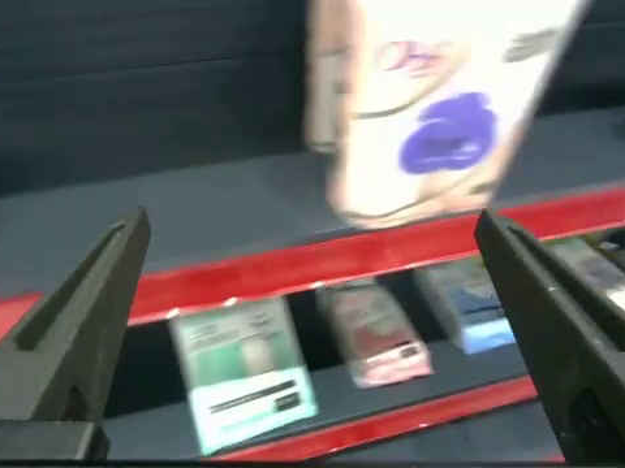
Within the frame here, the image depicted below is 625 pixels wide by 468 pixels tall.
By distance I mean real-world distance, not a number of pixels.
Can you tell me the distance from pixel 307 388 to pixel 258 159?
0.364 metres

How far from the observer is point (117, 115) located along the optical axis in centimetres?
50.6

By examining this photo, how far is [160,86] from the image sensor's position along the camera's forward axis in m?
0.522

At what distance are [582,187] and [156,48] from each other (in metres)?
0.484

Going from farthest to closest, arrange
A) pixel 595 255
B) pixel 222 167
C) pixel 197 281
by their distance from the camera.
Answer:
1. pixel 595 255
2. pixel 222 167
3. pixel 197 281

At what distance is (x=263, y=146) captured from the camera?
0.469 m

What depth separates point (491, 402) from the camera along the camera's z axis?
72.1cm

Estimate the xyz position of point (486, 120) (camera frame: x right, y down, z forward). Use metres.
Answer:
(0.129, -0.085, 0.326)

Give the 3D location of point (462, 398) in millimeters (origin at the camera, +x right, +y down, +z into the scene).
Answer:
(240, 264, 693)

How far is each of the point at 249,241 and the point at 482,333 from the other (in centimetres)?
52.8

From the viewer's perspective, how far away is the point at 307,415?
622 mm

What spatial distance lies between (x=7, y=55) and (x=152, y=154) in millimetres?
210

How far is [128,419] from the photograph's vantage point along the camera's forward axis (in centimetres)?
60.9

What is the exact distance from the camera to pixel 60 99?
1.643 feet

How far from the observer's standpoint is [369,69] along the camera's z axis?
267mm

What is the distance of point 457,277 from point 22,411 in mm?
797

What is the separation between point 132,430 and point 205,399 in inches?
4.84

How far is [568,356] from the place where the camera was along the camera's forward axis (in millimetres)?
92

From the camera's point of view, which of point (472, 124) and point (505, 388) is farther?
point (505, 388)

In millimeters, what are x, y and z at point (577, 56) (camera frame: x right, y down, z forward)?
(407, -274, 683)

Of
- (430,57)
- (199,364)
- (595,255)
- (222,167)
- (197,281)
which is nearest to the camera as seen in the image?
(430,57)

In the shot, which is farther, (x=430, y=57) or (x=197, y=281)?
(x=197, y=281)

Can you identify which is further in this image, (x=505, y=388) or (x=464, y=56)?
(x=505, y=388)
